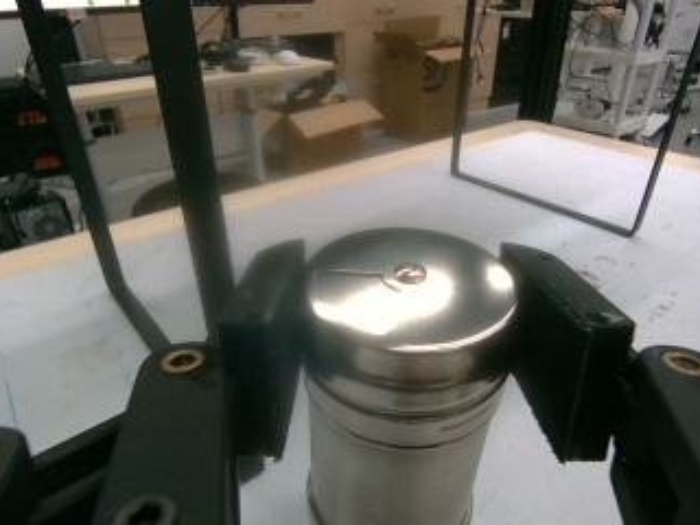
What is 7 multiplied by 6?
42

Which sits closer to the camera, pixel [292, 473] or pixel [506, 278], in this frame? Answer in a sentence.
For pixel [292, 473] versus pixel [506, 278], closer to the camera is pixel [506, 278].

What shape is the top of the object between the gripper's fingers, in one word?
Round

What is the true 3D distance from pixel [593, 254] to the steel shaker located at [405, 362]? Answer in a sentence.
The distance from pixel [593, 254] to the steel shaker located at [405, 362] is 35.3 cm.

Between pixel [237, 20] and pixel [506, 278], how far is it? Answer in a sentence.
The direct distance between pixel [506, 278] and pixel [237, 20] works out to 189.6 cm.

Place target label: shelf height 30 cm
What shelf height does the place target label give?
30 cm

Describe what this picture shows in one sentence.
A shiny metal container with a lid sits between two black gripper fingers above a white-topped table, with cardboard boxes and a desk in the background.

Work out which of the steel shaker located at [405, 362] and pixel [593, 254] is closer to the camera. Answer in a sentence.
Depth-wise, of the steel shaker located at [405, 362] and pixel [593, 254], the nearer is the steel shaker located at [405, 362].

